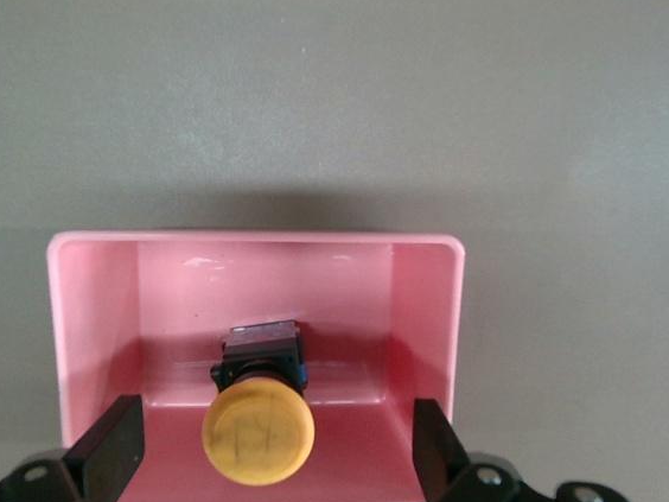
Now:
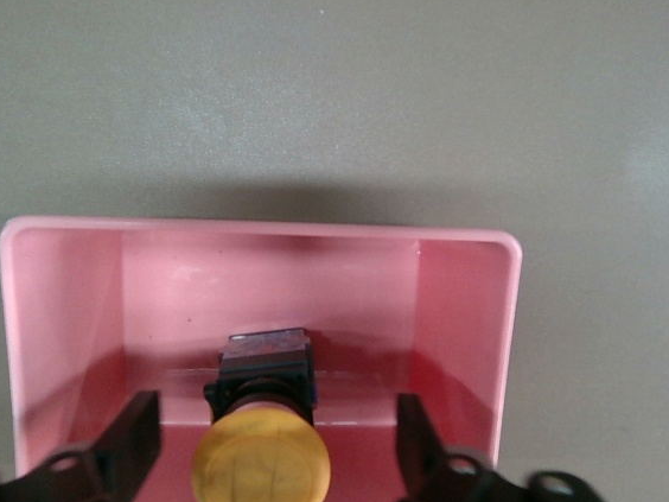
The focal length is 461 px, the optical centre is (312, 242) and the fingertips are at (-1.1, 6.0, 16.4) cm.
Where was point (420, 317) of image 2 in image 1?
[394, 309]
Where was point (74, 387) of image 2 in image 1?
[102, 372]
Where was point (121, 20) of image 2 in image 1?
[133, 61]
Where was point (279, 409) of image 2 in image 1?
[272, 381]
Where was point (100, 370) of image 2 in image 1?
[122, 358]
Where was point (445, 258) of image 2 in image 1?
[411, 258]
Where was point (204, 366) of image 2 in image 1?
[210, 356]
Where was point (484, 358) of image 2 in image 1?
[441, 341]
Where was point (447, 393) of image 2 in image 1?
[416, 372]
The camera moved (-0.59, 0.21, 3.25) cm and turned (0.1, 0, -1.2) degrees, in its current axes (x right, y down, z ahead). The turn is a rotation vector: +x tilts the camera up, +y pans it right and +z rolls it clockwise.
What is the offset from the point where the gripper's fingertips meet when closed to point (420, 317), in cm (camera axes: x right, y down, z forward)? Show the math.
In image 1: (394, 309)
Lens distortion: small
With the camera's turn undone = (394, 309) rotated by (-0.1, 0, 1.2) degrees = (393, 312)
Shift in x = 393 − 420 = -27 px
Pixels from centre = 393 − 312 = 81 px
Depth = (focal length × move right − pixels from centre × move ahead) / shift = (461 × (-0.59) − 81 × 3.25) / (-27) = (-271.99 − 263.25) / (-27) = -535.24 / (-27) = 19.8 cm
Right of the camera = (x − centre x) × depth / focal length = (420 − 312) × 19.8 / 461 = 4.6 cm
Down from the camera = (y − centre y) × depth / focal length = (317 − 242) × 19.8 / 461 = 3.2 cm
From the fingertips = (right, down, depth) − fingertips = (4.6, 3.2, 19.8) − (-1.1, 6.0, 16.4) = (5.7, -2.8, 3.4) cm
Between the fingers? no
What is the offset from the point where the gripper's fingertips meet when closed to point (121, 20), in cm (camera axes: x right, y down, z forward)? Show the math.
In image 1: (133, 61)
Lens distortion: small
With the camera's turn undone = (133, 61) rotated by (-0.1, 0, 1.2) degrees = (137, 58)
Shift in y = 58 − 20 = 38 px
Pixels from centre = 58 − 242 = -184 px
Depth = (focal length × move down − pixels from centre × move ahead) / shift = (461 × 0.21 − (-184) × 3.25) / 38 = (96.81 − (-598)) / 38 = 694.81 / 38 = 18.3 cm
Right of the camera = (x − centre x) × depth / focal length = (121 − 312) × 18.3 / 461 = -7.6 cm
Down from the camera = (y − centre y) × depth / focal length = (20 − 242) × 18.3 / 461 = -8.8 cm
From the fingertips = (right, down, depth) − fingertips = (-7.6, -8.8, 18.3) − (-1.1, 6.0, 16.4) = (-6.5, -14.8, 1.9) cm
Between the fingers? no
